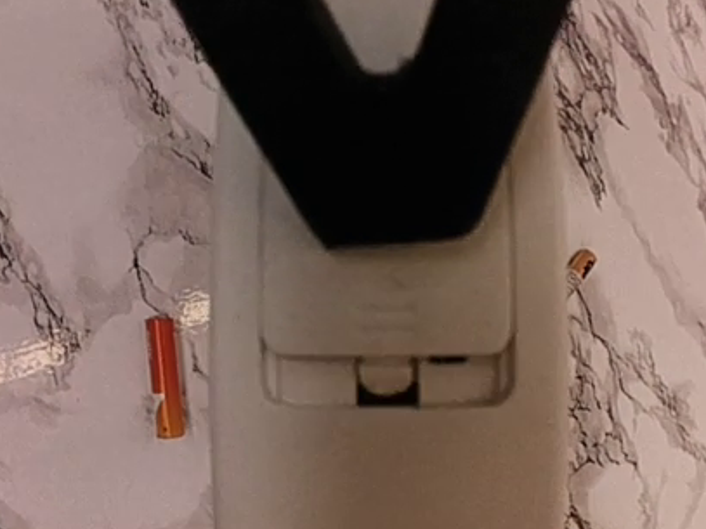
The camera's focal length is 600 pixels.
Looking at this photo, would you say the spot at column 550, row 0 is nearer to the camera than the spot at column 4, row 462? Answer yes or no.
yes

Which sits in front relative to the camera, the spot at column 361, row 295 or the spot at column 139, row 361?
the spot at column 361, row 295

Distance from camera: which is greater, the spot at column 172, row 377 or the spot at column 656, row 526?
the spot at column 656, row 526

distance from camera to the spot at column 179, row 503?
approx. 20.6 centimetres

